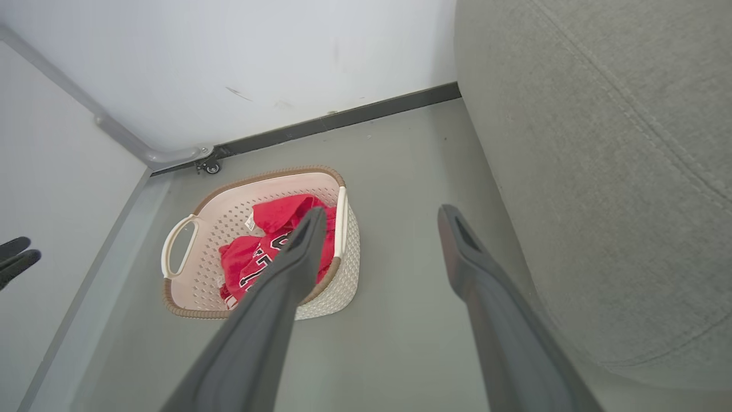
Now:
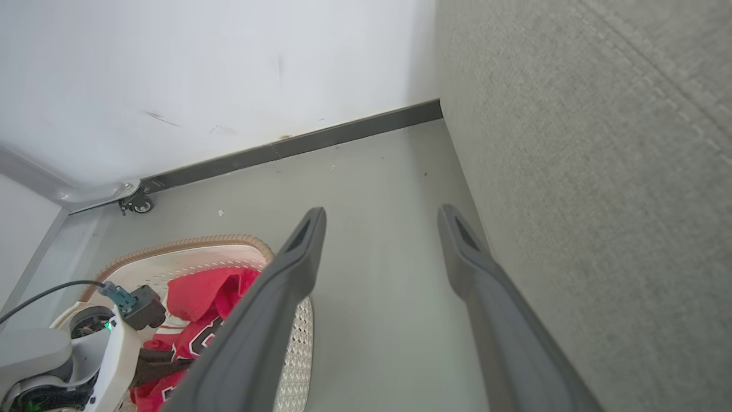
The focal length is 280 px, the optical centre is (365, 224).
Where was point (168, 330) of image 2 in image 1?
[254, 236]
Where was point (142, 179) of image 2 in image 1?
[214, 146]
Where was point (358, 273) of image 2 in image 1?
[390, 212]
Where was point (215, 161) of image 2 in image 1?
[274, 131]
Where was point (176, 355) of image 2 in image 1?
[261, 255]
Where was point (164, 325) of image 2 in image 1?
[250, 235]
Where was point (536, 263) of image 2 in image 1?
[509, 155]
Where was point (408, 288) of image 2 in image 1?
[428, 221]
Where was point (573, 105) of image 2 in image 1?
[524, 60]
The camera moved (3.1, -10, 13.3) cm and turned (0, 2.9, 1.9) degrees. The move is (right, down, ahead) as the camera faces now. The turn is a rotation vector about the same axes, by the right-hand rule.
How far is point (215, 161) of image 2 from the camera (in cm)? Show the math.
Same point in image 1: (274, 131)
Lens distortion: small
With the camera's turn undone = (274, 131) rotated by (0, -2.9, -1.9) degrees = (255, 133)
Parallax in x = 255 - 215 = 40 px
Pixels from centre = 255 - 365 = -110 px
Depth = (focal length * move right - pixels from centre * move ahead) / parallax = (280 * 3.1 - (-110) * 13.3) / 40 = (868 - (-1463)) / 40 = 2331 / 40 = 58.3 cm
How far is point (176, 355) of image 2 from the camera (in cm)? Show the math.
Same point in image 1: (261, 255)
Lens distortion: small
With the camera's turn undone = (261, 255) rotated by (0, -2.9, -1.9) degrees = (246, 259)
Parallax in y = 259 - 355 = -96 px
Pixels from centre = 259 - 224 = 35 px
Depth = (focal length * move down - pixels from centre * move ahead) / parallax = (280 * (-10) - 35 * 13.3) / (-96) = (-2800 - 465.5) / (-96) = -3265.5 / (-96) = 34.0 cm
